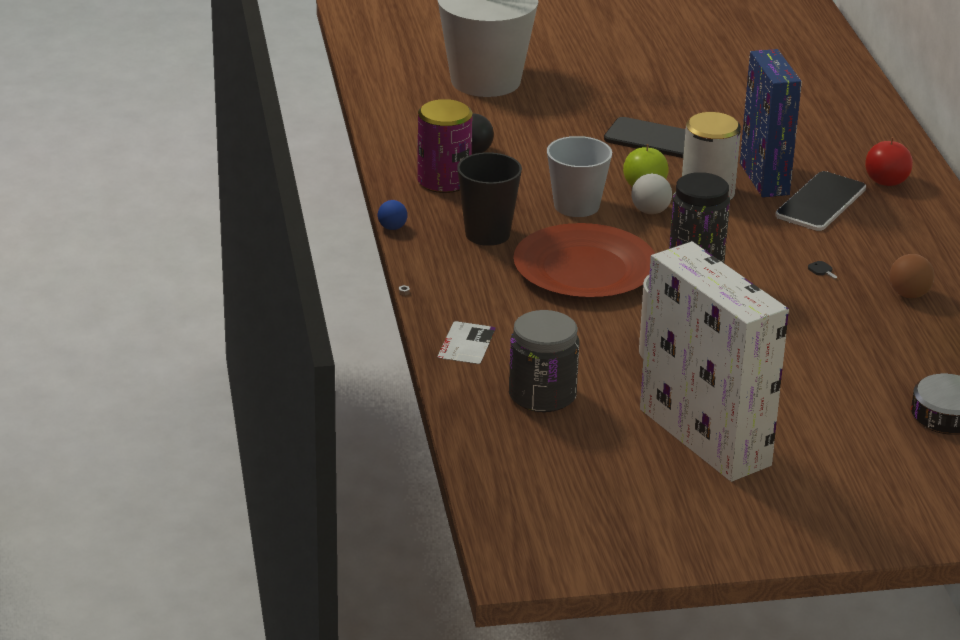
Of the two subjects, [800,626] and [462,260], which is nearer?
[462,260]

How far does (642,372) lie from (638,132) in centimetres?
69.4

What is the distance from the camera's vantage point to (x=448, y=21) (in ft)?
11.173

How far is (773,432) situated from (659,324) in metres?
0.179

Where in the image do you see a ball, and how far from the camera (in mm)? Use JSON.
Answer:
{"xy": [651, 194], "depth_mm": 3138}

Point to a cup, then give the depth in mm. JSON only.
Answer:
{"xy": [578, 174], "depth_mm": 3115}

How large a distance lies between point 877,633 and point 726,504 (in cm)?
96.7

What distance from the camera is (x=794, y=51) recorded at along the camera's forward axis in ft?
11.861

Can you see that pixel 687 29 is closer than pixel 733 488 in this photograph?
No

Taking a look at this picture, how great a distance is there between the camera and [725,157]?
10.355 ft

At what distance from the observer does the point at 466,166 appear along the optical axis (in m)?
3.089

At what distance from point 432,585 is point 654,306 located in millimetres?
1014

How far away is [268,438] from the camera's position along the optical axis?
9.992ft

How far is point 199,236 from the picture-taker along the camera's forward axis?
14.574ft

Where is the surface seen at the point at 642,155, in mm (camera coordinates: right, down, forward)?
(222, -225, 3199)

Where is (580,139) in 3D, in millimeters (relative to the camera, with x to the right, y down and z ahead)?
(136, -245, 3180)

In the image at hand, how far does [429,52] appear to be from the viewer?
3583 millimetres

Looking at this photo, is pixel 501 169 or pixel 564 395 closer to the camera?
pixel 564 395

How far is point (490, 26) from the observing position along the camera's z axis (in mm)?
3377
